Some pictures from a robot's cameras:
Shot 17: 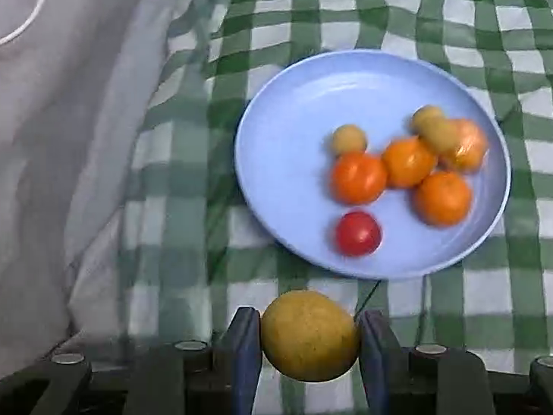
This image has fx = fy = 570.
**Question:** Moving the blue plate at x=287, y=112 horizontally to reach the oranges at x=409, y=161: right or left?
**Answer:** Right.

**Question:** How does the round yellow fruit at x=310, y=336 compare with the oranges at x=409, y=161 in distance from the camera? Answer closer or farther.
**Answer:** Closer.

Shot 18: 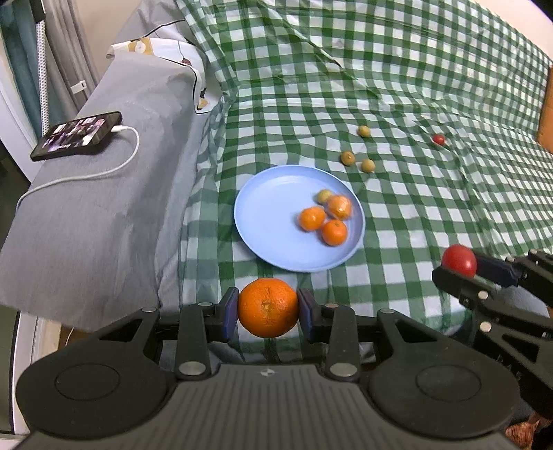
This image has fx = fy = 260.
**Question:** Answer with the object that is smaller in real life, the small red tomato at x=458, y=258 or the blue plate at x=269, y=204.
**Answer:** The small red tomato.

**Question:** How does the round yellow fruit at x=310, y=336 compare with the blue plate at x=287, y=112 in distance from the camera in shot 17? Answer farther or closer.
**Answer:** Closer.

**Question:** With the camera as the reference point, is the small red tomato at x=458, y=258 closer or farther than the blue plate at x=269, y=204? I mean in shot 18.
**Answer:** Closer.

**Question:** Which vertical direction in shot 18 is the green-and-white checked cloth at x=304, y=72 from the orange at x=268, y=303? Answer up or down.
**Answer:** Up.

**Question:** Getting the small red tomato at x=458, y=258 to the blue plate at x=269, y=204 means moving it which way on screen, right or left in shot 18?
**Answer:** Left.

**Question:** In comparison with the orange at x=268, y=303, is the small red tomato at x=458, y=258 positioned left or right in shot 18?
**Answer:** Right.

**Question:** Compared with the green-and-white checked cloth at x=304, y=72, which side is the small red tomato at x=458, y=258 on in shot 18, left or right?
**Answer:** Right.

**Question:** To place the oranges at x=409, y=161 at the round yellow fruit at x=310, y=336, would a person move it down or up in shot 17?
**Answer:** Down.

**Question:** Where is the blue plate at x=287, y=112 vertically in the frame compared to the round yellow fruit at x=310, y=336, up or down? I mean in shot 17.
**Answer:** Up.

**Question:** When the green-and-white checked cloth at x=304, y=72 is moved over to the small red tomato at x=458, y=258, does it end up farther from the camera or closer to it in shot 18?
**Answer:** Closer.

